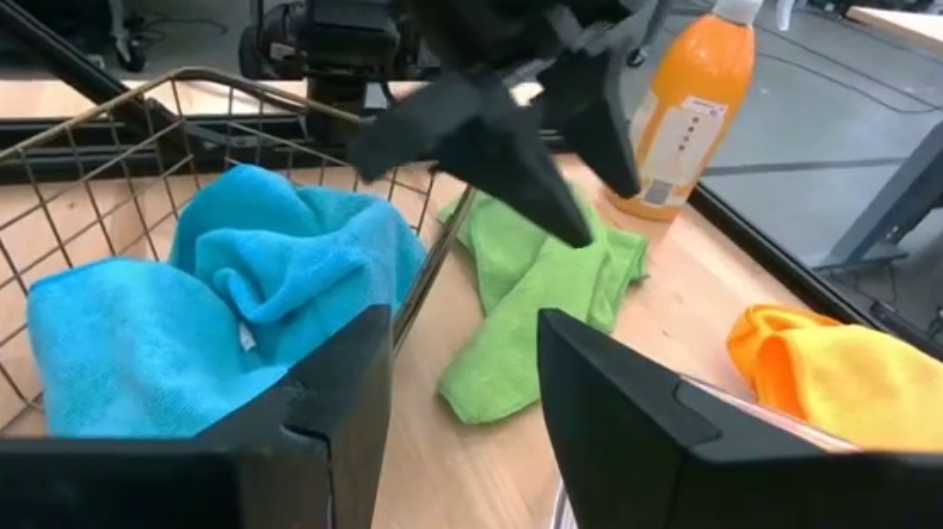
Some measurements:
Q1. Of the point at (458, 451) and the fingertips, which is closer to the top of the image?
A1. The fingertips

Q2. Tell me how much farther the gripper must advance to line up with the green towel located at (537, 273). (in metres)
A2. 0.271 m

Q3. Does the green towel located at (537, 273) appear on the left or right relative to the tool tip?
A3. Right

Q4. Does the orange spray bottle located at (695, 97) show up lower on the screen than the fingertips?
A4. No

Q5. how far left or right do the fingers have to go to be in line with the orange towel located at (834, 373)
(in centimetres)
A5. 25.0 cm to the right

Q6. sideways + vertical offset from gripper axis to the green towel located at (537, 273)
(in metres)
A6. 0.076 m to the right, 0.115 m down

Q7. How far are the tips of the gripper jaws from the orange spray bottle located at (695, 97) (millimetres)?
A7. 449 mm

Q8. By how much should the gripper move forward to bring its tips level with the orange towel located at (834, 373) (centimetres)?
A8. 19.3 cm

